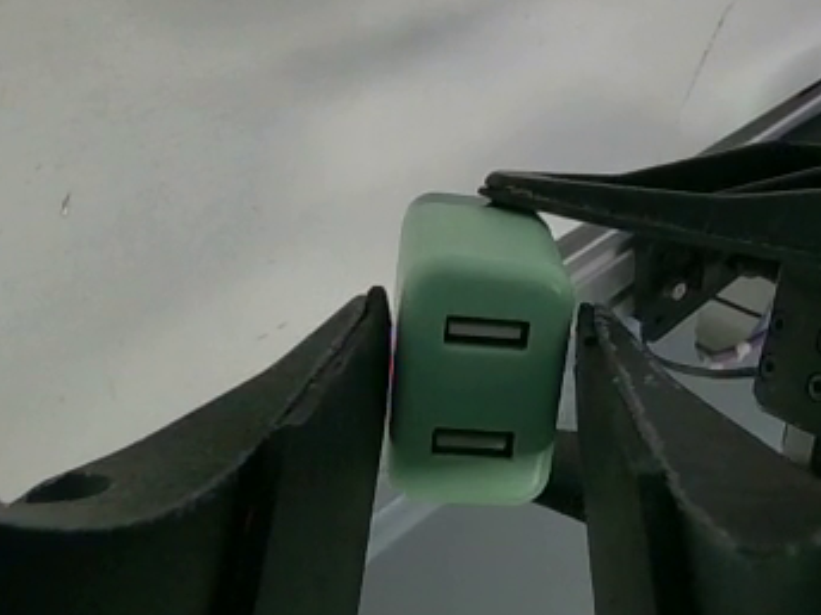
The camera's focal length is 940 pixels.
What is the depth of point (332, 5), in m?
0.299
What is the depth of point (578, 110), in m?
0.407
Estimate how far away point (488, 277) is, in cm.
13.7
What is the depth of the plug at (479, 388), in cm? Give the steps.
Physical size ≈ 4.9 cm
Edge pixels: (471, 504), (492, 205)
Size in the image = √((492 - 471)² + (504 - 205)²) = 300 px
Distance = focal length × physical size / size in the image = 940 × 4.9 / 300 = 15.4 cm
